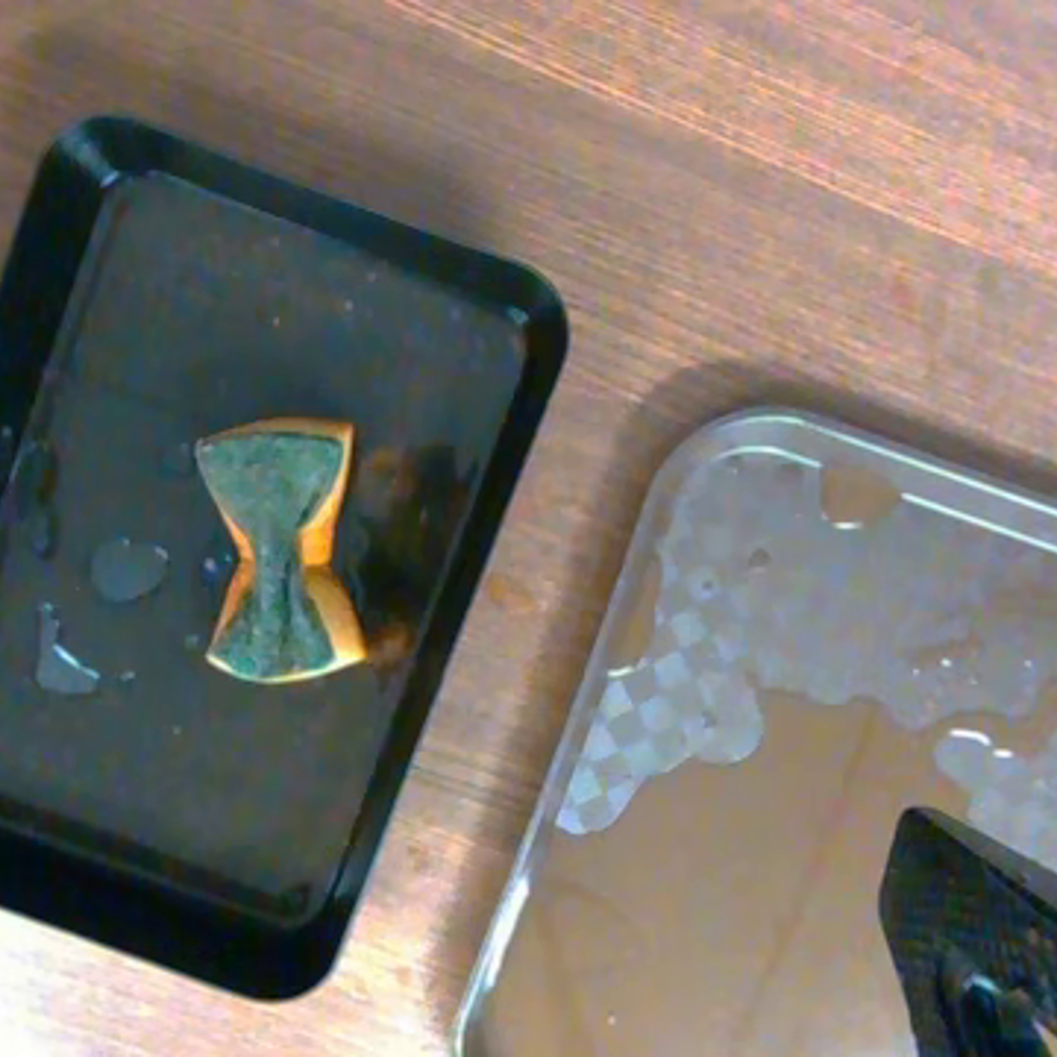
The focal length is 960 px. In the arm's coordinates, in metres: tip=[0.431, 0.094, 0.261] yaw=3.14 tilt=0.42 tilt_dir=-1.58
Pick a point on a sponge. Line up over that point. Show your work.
Sponge: pixel (274, 465)
Spot straight below the gripper: (418, 595)
Gap right in the picture ~ -0.050 m
Gap up in the picture ~ 0.048 m
Picture right, in the arm's axes = (cos(yaw), sin(yaw)) = (cos(3.14), sin(3.14)) = (-1.000, 0.002)
Picture up, in the arm's axes = (-sin(yaw), cos(yaw)) = (-0.002, -1.000)
Move = gap right * picture right + gap up * picture up = -0.050 * (-1.000, 0.002) + 0.048 * (-0.002, -1.000) = (0.050, -0.048) m
Goal = tip + move = (0.431, 0.094) + (0.050, -0.048) = (0.481, 0.046) m
Distance to move = sqrt(0.050**2 + (-0.048)**2) = 0.069 m
Lined up already (within 0.02 m)? 0.069 >= 0.02, so no
